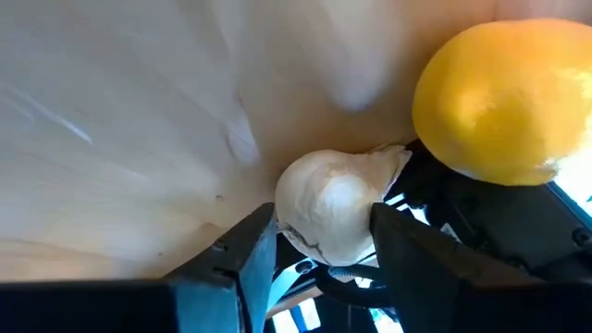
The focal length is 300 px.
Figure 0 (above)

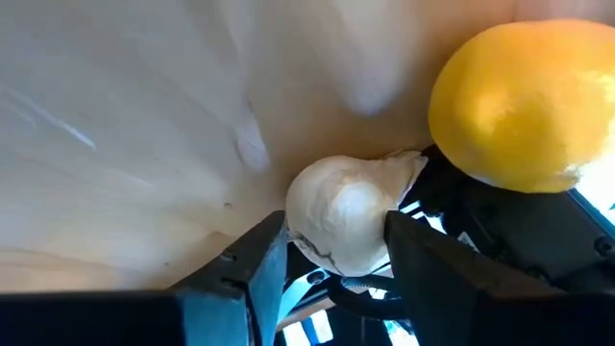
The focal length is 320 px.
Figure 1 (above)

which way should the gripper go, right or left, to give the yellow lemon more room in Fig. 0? left
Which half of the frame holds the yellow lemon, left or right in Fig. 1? right
